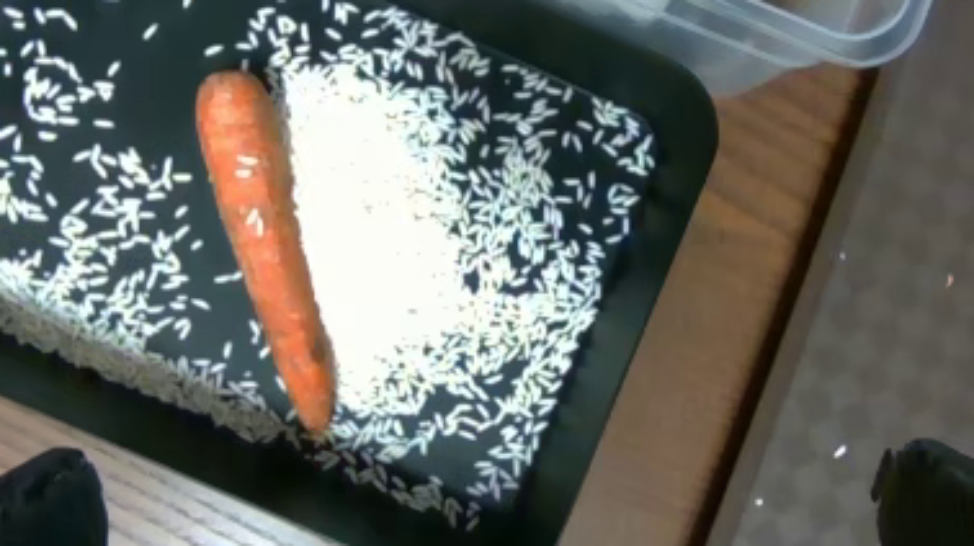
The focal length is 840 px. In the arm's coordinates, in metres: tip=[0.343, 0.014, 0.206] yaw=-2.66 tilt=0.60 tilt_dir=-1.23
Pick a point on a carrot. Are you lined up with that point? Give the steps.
Carrot: at (235, 114)
Going straight down, the gripper lands at: (421, 366)
Gap right in the picture: about -0.066 m
Gap up in the picture: about 0.085 m
Picture right, in the arm's axes = (cos(yaw), sin(yaw)) = (cos(-2.66), sin(-2.66)) = (-0.886, -0.463)
Picture up, in the arm's axes = (-sin(yaw), cos(yaw)) = (0.463, -0.886)
Move = gap right * picture right + gap up * picture up = -0.066 * (-0.886, -0.463) + 0.085 * (0.463, -0.886) = (0.098, -0.045) m
Target = tip + move = (0.343, 0.014) + (0.098, -0.045) = (0.441, -0.031) m
Distance to move = sqrt(0.098^2 + (-0.045)^2) = 0.108 m
Lined up (within 0.02 m)? 0.108 >= 0.02, so no
